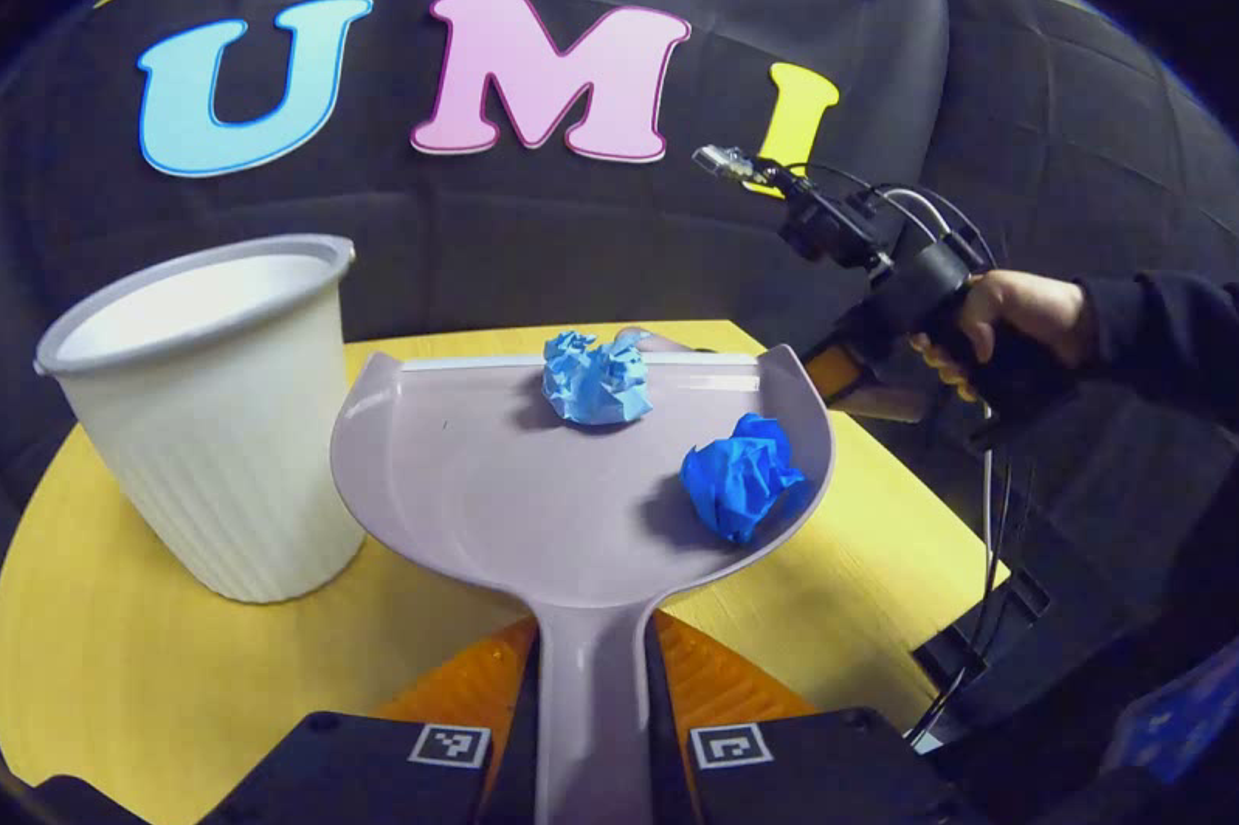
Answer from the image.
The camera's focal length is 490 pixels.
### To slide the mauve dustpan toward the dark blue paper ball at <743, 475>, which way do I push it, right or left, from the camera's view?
Right

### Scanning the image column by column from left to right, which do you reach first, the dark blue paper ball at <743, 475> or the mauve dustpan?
The mauve dustpan

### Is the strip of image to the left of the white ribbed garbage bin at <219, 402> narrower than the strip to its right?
Yes

